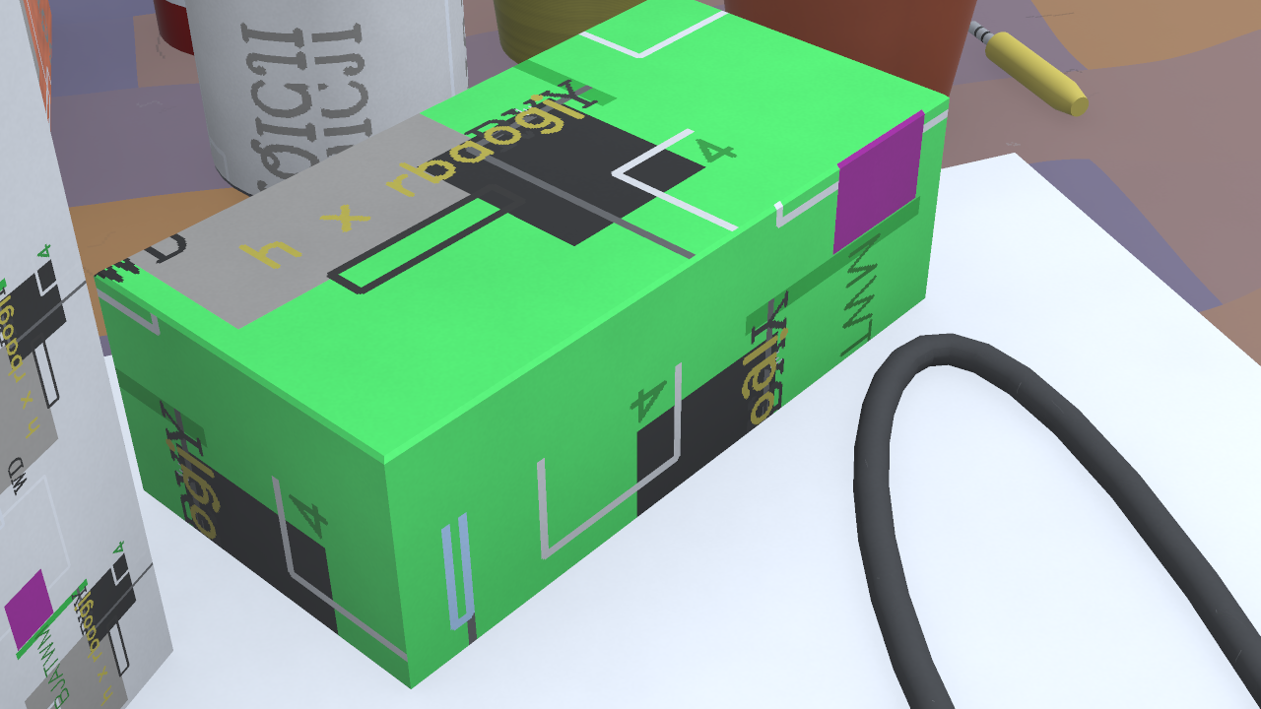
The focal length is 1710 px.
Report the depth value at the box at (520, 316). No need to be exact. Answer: roughly 29 cm
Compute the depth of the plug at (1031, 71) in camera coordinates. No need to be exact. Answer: roughly 46 cm
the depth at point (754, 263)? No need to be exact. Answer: roughly 32 cm
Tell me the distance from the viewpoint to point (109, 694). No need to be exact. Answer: roughly 28 cm
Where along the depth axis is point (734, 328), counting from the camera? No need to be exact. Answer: roughly 33 cm
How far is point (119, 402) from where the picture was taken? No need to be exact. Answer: roughly 36 cm
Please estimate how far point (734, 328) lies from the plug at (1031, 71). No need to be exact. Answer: roughly 18 cm
